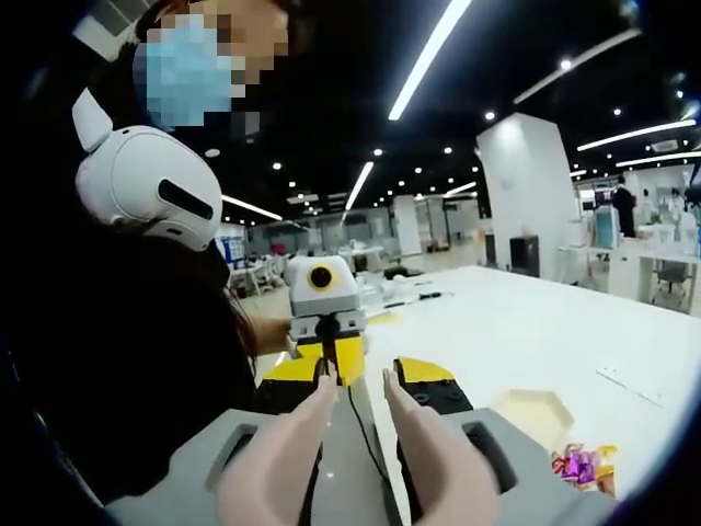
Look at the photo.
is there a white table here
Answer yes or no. yes
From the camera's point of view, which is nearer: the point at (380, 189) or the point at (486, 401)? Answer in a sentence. Pretty sure it's the point at (486, 401).
